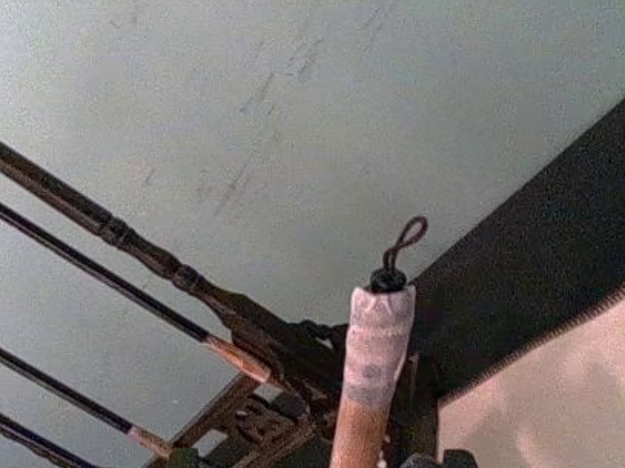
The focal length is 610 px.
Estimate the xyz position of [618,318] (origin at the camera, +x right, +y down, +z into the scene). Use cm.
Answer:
(13.1, 3.7, 26.1)

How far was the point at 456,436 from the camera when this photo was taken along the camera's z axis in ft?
1.014

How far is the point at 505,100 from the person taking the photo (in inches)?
15.32

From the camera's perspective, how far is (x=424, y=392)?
13.38 inches

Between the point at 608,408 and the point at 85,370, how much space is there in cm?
58.7

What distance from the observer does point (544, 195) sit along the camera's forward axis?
0.380 meters

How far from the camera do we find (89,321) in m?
0.621

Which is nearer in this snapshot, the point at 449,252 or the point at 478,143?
the point at 478,143

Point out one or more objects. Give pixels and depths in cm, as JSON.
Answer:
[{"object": "pale handle", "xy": [355, 422], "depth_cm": 15.6}]

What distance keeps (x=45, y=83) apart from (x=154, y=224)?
13.8 cm

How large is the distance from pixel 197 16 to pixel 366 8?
0.109 m

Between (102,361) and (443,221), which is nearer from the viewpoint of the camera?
(443,221)

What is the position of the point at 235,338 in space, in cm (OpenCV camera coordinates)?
(-3.9, 5.3, 30.4)

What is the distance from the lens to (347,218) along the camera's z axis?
1.543 ft

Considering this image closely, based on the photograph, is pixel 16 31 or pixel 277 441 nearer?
pixel 277 441

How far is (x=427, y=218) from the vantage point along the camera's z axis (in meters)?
0.454

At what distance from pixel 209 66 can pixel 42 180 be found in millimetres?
175

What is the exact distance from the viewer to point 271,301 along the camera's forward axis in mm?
543
